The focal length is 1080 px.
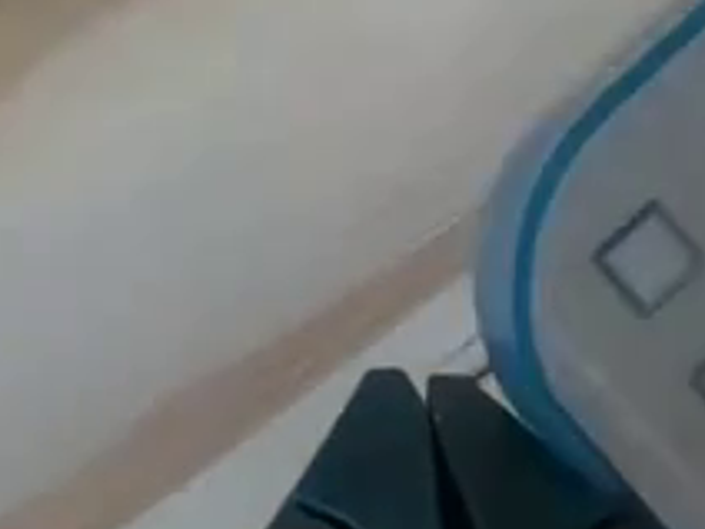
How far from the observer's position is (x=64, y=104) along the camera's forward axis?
0.147 m

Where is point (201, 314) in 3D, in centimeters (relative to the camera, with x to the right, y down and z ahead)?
(-2.0, 0.7, 14.3)

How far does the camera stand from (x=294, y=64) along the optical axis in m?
0.150

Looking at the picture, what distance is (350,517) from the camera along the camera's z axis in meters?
0.074

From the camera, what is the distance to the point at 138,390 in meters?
0.140

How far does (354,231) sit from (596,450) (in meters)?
0.064

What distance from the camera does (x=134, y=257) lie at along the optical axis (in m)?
0.144

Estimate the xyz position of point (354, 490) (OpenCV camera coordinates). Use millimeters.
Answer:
(0, 16, 79)

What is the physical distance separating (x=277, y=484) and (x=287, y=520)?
65 millimetres

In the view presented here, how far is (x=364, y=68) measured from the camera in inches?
5.91

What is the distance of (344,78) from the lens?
150 millimetres

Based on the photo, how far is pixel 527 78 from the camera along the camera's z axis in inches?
5.91

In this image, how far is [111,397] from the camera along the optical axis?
0.460 feet

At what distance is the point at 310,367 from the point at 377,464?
0.057m

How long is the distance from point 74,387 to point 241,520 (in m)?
0.028

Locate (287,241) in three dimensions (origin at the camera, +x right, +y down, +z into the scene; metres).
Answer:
(-0.009, -0.003, 0.145)
